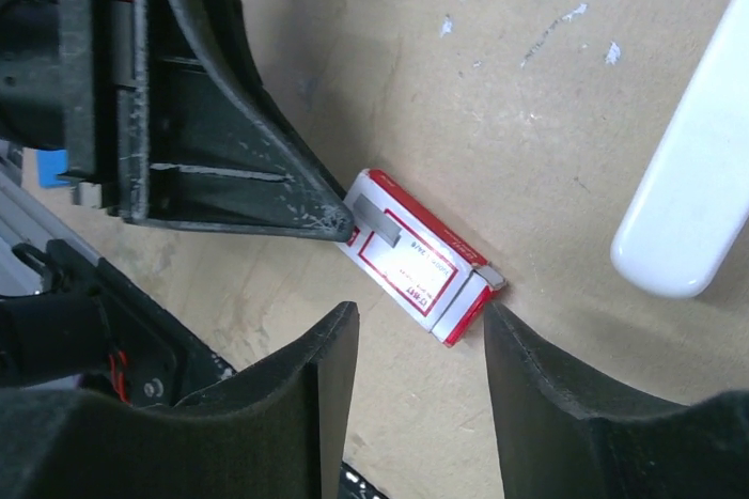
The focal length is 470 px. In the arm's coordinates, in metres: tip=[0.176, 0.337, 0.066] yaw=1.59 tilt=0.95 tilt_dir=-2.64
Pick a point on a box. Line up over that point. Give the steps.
Box: pixel (427, 267)
Going straight down, the gripper lands at: (480, 293)
Offset right in the picture ≈ -0.023 m
Offset up in the picture ≈ 0.009 m
Picture right, in the arm's axes = (cos(yaw), sin(yaw)) = (cos(1.59), sin(1.59)) = (-0.019, 1.000)
Picture up, in the arm's axes = (-sin(yaw), cos(yaw)) = (-1.000, -0.019)
Move = offset right × picture right + offset up × picture up = -0.023 × (-0.019, 1.000) + 0.009 × (-1.000, -0.019) = (-0.009, -0.023) m
Target = tip + move = (0.176, 0.337) + (-0.009, -0.023) = (0.167, 0.314) m
Length of the move = √((-0.009)² + (-0.023)²) = 0.025 m
Lined up before moving (within 0.02 m)? 0.025 ≥ 0.02, so no
